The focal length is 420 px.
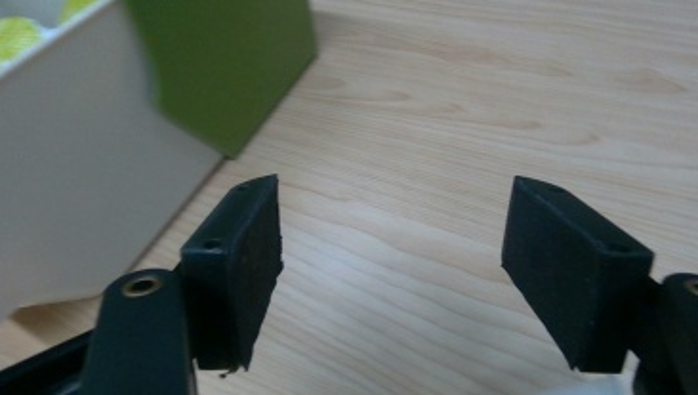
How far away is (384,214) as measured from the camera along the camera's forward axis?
0.731 ft

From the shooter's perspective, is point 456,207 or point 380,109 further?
point 380,109

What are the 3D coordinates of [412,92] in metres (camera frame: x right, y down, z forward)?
(0.044, -0.072, 0.282)

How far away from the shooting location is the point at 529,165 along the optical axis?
234 millimetres

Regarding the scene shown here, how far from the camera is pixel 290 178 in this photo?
245mm

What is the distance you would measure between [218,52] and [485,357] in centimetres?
19.6

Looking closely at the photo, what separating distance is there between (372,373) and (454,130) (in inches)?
5.94

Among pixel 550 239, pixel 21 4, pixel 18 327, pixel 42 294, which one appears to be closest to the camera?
pixel 550 239

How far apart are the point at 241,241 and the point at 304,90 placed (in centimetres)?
23.7

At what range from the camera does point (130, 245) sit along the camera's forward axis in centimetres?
21.0

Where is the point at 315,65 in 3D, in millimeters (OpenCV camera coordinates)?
(-25, -100, 313)

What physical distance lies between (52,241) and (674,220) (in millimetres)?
285

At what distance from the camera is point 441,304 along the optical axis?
19.0 centimetres

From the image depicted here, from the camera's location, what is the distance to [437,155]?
0.245 m

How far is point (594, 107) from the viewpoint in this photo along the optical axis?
255 millimetres

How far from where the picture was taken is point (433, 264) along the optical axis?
0.202 metres

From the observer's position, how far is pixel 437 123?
26.1 centimetres

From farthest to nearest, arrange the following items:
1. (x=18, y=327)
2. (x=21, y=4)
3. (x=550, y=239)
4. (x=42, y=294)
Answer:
(x=21, y=4) > (x=18, y=327) > (x=42, y=294) > (x=550, y=239)

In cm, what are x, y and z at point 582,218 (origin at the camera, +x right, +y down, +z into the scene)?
(4.6, 0.4, 8.2)

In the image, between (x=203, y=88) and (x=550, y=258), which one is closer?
(x=550, y=258)

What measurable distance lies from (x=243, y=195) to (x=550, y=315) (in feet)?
0.232

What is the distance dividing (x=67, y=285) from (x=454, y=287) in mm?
175

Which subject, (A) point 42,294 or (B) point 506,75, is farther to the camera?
(B) point 506,75
